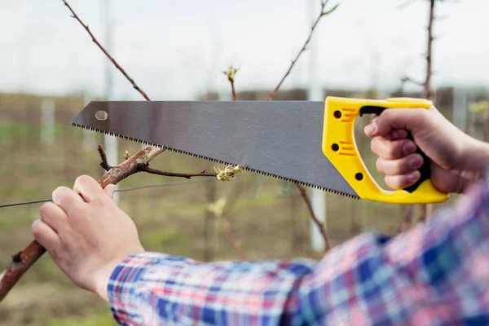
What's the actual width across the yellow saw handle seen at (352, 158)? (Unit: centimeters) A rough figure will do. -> 13 cm
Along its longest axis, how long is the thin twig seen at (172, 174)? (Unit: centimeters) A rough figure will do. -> 9 cm
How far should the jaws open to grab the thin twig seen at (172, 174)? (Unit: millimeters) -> 5 mm
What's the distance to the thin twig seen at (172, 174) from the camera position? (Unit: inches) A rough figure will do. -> 37 in
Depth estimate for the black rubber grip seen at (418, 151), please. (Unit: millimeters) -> 875 mm
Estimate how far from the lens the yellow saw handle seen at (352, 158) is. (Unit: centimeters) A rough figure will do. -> 92 cm
